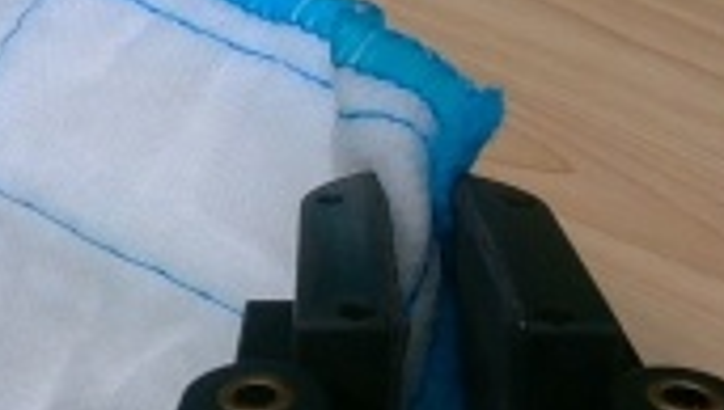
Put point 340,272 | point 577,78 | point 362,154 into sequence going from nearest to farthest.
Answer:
point 340,272 < point 362,154 < point 577,78

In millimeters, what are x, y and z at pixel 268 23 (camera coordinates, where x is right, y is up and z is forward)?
(-11, 21, 107)

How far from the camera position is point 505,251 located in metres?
0.088

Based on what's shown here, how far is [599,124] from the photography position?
236 mm

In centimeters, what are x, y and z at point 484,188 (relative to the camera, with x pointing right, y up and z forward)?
(1.4, 0.2, 10.3)

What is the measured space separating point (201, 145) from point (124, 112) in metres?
0.011

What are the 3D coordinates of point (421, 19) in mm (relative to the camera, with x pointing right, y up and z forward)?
(16, 52, 260)

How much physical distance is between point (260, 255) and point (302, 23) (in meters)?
0.027

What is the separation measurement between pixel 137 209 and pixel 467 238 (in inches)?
1.52

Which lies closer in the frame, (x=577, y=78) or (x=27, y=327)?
(x=27, y=327)

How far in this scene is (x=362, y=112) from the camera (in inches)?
4.02

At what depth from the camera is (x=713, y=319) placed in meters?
0.203

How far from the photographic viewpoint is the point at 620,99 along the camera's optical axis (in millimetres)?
241

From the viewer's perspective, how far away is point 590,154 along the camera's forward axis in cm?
23.0

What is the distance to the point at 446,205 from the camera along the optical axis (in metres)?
0.106

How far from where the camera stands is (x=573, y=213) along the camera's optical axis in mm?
220

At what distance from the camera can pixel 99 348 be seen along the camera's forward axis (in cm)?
11.2

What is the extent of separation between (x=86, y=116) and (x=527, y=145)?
14.3 centimetres

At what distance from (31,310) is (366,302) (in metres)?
0.057

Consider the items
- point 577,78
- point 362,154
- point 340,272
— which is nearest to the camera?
point 340,272

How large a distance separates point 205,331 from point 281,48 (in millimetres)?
34

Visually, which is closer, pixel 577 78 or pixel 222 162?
pixel 222 162

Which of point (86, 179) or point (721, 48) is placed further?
point (721, 48)
